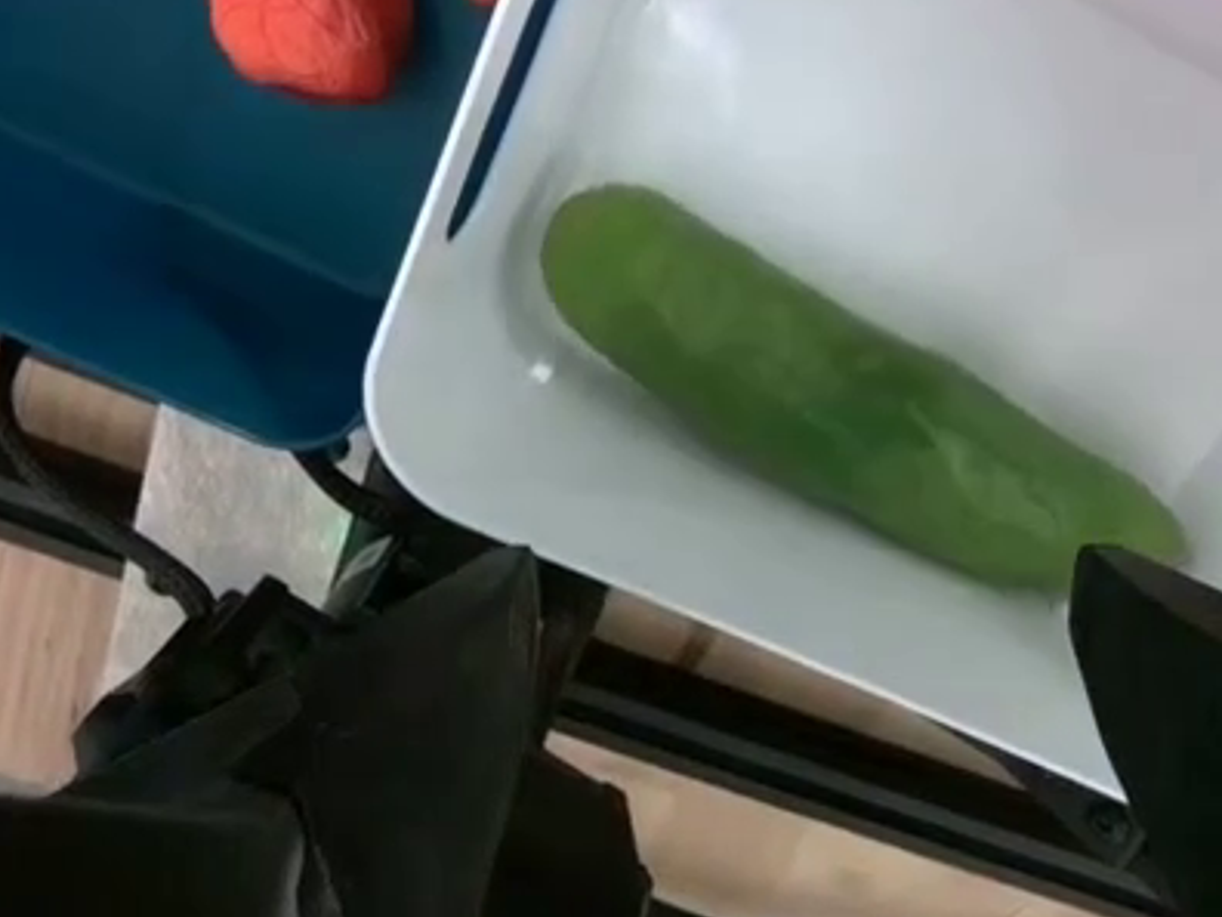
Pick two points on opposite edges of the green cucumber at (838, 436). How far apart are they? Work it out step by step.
Physical size ≈ 4.0 cm
Edges: (804, 496), (895, 339)
Size in the image = √((895 − 804)² + (496 − 339)²) = 181 px
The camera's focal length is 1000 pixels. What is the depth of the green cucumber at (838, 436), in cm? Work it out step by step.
Distance = focal length × physical size / size in the image = 1000 × 4.0 / 181 = 22.1 cm
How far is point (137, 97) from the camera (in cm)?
22.4
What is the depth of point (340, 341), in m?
0.224
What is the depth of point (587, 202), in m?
0.221
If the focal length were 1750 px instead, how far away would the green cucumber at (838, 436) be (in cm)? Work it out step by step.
Distance = focal length × physical size / size in the image = 1750 × 4.0 / 181 = 38.7 cm
